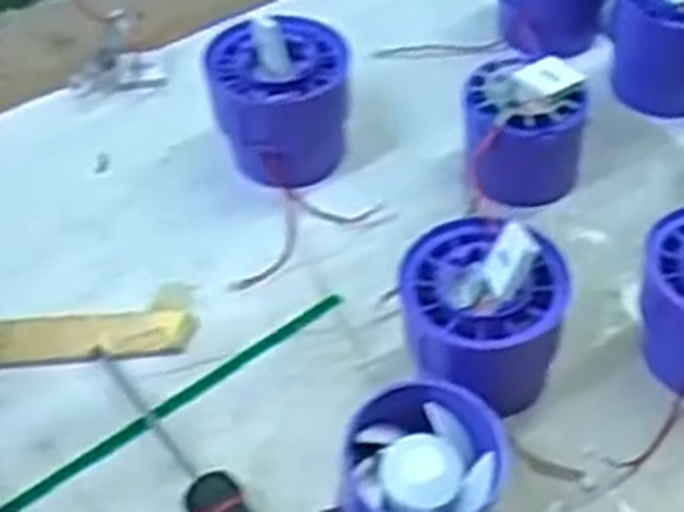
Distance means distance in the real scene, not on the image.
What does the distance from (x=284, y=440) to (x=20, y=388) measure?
0.094 meters

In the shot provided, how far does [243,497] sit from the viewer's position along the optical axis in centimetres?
36.9

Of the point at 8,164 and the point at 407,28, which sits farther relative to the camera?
the point at 407,28

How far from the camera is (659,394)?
386 millimetres

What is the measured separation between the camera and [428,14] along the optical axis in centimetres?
54.7

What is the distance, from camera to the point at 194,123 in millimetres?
494

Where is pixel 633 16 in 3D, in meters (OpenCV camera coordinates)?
(0.123, -0.101, 0.471)

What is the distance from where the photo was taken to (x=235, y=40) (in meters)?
0.461

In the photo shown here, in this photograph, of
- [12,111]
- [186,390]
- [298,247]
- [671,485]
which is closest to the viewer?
[671,485]

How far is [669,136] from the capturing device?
18.89 inches

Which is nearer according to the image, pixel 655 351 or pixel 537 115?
pixel 655 351

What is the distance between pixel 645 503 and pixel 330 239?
0.161m

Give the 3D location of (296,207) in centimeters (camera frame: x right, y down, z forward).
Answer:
(-1.7, -1.9, 46.1)

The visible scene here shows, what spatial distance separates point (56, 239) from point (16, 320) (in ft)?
0.147

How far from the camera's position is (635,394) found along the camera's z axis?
0.389m

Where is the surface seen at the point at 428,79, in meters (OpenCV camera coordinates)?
(0.039, -0.080, 0.516)

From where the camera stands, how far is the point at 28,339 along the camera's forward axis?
42.0 centimetres

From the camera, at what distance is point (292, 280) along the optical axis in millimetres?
438

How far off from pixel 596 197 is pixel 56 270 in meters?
0.212

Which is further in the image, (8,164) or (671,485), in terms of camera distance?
(8,164)

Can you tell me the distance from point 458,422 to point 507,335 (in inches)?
1.28

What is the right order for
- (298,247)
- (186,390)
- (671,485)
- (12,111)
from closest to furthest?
(671,485)
(186,390)
(298,247)
(12,111)

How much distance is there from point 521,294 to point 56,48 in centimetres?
27.2
